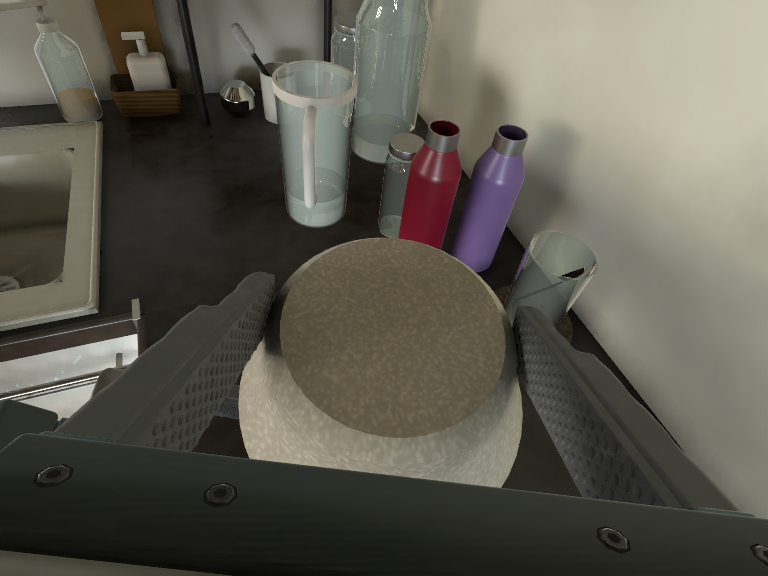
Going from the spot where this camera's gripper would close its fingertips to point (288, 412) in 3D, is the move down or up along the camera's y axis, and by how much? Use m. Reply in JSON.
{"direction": "down", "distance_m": 0.033}

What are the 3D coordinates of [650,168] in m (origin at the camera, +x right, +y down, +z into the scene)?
(0.318, -0.143, 0.552)

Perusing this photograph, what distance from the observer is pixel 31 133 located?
2.874 ft

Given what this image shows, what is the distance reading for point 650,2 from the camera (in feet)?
1.677

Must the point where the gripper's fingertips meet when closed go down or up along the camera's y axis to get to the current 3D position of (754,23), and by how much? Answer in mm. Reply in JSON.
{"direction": "up", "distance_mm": 254}

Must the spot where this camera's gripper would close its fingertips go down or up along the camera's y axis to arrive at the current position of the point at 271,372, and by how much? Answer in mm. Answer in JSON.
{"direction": "down", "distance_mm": 20}

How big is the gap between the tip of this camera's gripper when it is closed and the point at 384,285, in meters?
0.014

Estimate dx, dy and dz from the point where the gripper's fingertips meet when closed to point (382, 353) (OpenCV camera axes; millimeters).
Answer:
(-5, 14, -27)

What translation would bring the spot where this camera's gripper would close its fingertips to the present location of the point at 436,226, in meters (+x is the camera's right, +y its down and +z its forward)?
(0.073, -0.102, 0.470)

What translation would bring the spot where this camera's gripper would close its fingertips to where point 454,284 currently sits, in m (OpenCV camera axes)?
(0.027, -0.013, 0.000)

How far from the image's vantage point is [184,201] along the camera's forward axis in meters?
0.806

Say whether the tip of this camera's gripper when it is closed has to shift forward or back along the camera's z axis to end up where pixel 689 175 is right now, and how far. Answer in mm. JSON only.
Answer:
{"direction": "forward", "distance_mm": 301}

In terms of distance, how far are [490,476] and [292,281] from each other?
116 millimetres

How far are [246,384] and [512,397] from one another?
11.9 cm

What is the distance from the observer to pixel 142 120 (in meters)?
0.959

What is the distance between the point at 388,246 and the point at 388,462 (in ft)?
0.331

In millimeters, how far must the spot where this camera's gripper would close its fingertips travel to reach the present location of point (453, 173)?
452

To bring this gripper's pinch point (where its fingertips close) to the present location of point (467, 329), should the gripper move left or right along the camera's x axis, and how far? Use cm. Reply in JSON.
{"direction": "right", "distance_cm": 3.0}

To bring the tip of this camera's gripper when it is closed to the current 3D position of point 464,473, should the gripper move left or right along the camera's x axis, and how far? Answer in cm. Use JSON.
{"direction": "right", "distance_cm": 2.7}

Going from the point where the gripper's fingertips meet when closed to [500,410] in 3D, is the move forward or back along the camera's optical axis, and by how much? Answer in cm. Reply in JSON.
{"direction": "back", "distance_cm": 3.3}
